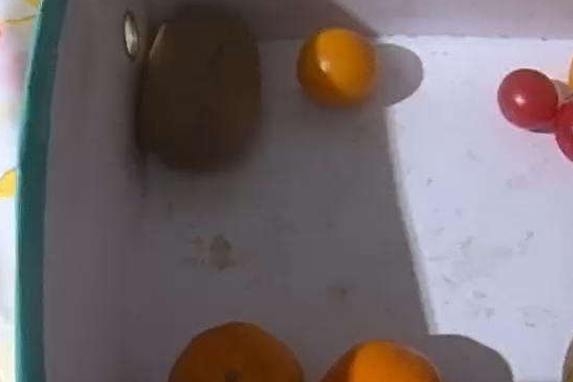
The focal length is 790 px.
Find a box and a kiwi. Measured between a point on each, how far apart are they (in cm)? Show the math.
Box: pixel (416, 220), depth ≈ 29.3 cm
Kiwi: pixel (200, 87), depth ≈ 28.7 cm
Offset across the image ≈ 9.6 cm
Depth offset = 29.3 - 28.7 = 0.6 cm
Distance = √(offset across the image² + depth offset²) = √(9.6² + 0.6²) = 9.6 cm
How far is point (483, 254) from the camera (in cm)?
28.4
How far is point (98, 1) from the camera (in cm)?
26.0
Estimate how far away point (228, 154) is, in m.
0.298
